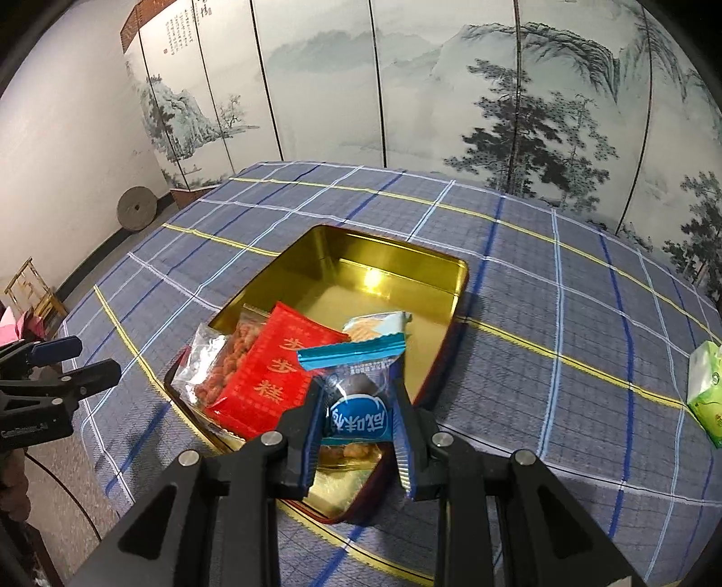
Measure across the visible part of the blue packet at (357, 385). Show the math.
True span ≈ 4.0 cm
Edge pixels: (350, 342), (367, 442)
Apparent span = √((367 - 350)² + (442 - 342)²) = 101 px
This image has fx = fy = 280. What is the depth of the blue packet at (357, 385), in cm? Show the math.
Distance from the camera = focal length × true span / apparent span = 280 × 4.0 / 101 = 11.1 cm
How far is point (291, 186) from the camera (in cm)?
51.6
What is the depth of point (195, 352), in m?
0.19
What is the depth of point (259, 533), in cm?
4.2
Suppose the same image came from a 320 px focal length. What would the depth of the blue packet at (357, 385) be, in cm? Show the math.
Distance from the camera = focal length × true span / apparent span = 320 × 4.0 / 101 = 12.7 cm
